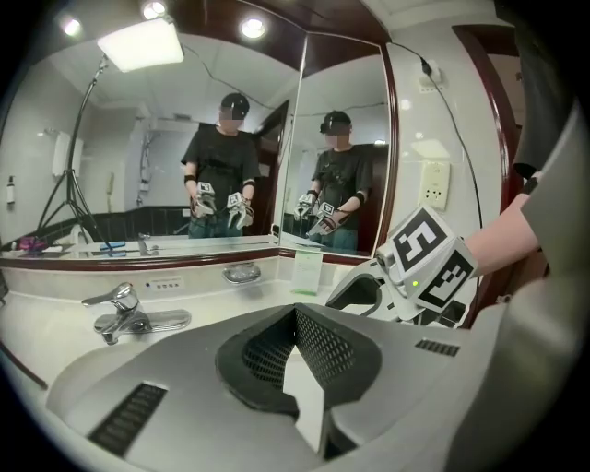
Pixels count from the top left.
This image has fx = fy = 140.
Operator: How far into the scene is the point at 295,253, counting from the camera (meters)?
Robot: 0.484 meters
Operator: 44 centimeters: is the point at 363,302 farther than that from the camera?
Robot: no
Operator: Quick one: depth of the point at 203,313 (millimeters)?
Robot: 301 millimeters
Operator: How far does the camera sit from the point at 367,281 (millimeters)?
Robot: 182 millimeters
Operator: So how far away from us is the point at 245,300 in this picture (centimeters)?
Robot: 39.0 centimeters
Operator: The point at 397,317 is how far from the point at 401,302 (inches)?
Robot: 0.6 inches
